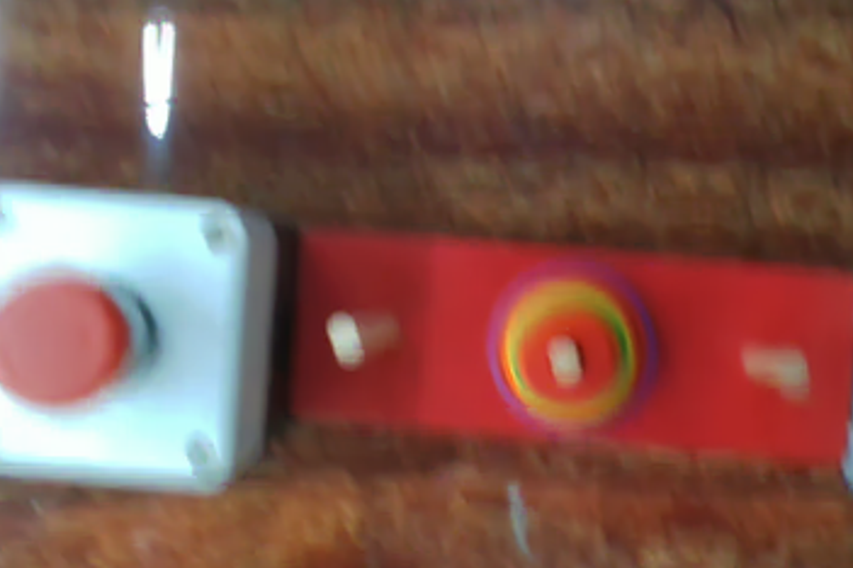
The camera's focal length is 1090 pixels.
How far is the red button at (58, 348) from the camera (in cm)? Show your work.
Real span ≈ 3.0 cm
Opposite edges: (58, 280), (58, 404)
Apparent span = 404 - 280 = 124 px
Depth = focal length · real span / apparent span = 1090 · 3.0 / 124 = 26.4 cm
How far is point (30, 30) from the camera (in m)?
0.360
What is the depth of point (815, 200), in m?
0.358
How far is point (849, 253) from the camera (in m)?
0.359
